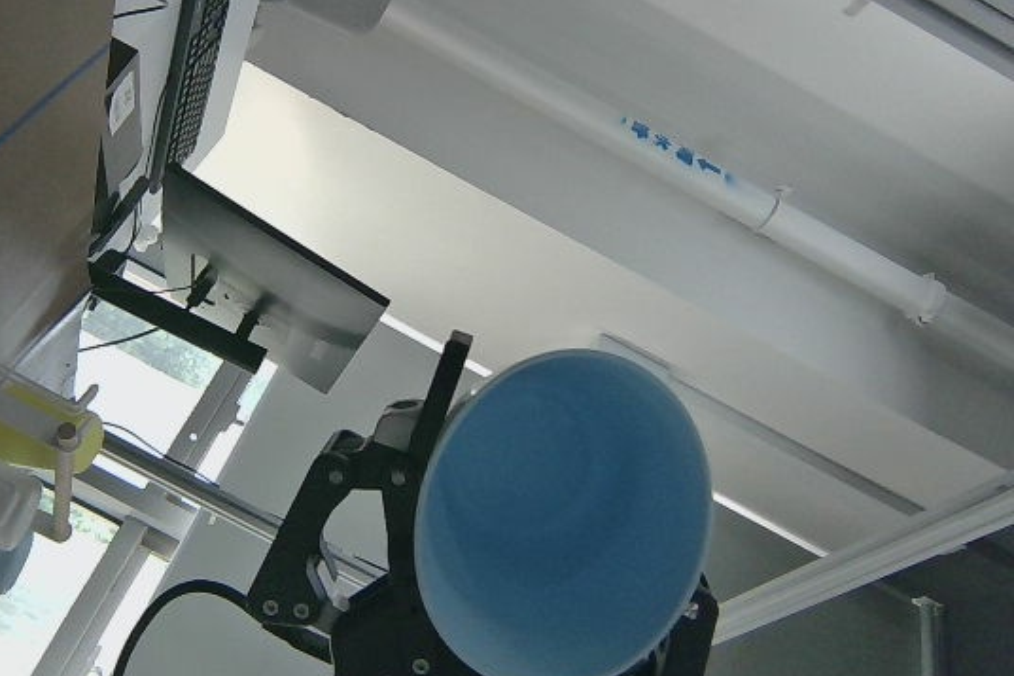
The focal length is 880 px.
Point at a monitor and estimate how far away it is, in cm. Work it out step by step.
Position in the image: (267, 286)
Edge pixels: (163, 224), (358, 347)
Apparent size = √((358 − 163)² + (347 − 224)²) = 231 px
Real size ≈ 31.2 cm
Distance from the camera = focal length × real size / apparent size = 880 × 31.2 / 231 = 118.9 cm
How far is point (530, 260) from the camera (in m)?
2.583
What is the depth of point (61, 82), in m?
0.743
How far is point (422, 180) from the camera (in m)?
2.508
